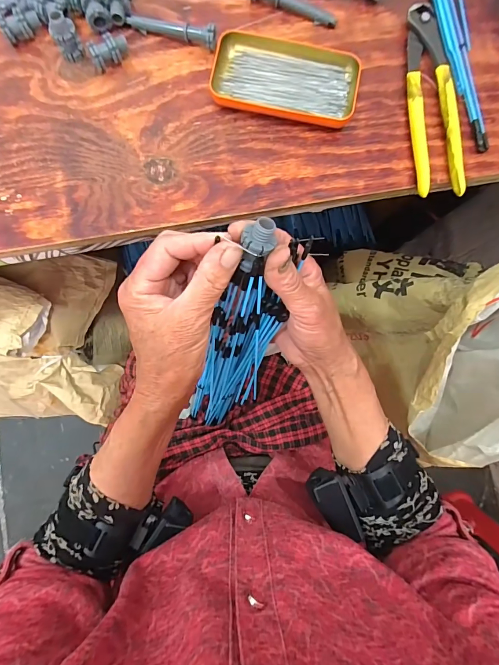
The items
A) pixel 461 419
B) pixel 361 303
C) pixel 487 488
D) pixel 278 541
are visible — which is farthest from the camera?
pixel 487 488

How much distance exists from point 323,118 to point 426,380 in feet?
1.098

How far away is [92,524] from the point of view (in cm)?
29.4

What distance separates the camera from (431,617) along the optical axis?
234 millimetres

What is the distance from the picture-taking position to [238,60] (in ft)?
1.193

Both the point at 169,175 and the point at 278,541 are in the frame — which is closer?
the point at 278,541

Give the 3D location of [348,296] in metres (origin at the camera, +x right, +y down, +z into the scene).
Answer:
(0.212, -0.078, 0.745)

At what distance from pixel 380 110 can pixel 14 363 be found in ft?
2.567

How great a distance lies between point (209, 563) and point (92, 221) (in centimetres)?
31.7

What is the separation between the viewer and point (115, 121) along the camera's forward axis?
354 millimetres

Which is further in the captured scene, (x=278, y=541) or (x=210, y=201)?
(x=210, y=201)

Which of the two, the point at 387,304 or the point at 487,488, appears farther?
the point at 487,488

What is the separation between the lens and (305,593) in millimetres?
233

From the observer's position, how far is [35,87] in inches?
14.01

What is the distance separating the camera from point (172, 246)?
233mm

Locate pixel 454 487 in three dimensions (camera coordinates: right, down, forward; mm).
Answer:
(659, 498, 1115)

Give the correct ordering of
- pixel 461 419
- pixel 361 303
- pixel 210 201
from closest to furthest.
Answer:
pixel 210 201
pixel 461 419
pixel 361 303

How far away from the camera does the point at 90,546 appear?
294 millimetres

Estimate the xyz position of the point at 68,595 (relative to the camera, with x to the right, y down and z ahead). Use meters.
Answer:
(-0.132, 0.193, 0.255)

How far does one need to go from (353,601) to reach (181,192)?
0.368 m

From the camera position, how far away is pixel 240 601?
217 mm

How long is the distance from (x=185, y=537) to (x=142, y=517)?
49 mm

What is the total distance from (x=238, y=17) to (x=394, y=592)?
1.837ft
